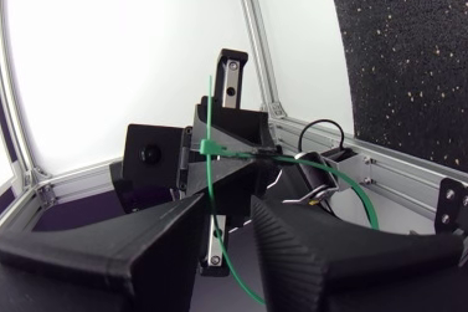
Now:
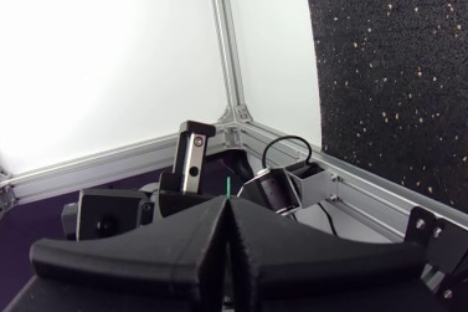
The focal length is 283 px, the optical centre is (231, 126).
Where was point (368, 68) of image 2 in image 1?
[391, 53]
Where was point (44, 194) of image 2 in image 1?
[83, 193]
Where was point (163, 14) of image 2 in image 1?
[196, 18]
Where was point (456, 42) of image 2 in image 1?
[466, 19]
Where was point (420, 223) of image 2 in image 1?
[450, 193]
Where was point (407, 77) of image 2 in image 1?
[427, 56]
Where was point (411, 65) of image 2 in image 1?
[429, 44]
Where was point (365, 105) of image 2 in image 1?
[392, 87]
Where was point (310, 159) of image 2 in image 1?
[344, 145]
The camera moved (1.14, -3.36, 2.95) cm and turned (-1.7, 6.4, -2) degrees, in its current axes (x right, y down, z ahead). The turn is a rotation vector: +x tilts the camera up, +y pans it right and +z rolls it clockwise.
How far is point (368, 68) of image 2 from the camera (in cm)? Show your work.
In image 1: (391, 53)
Lens distortion: too large to triangulate
Depth: about 35.6 cm
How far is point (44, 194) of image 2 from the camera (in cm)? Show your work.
In image 1: (83, 193)
Lens distortion: too large to triangulate
Depth: about 63.4 cm
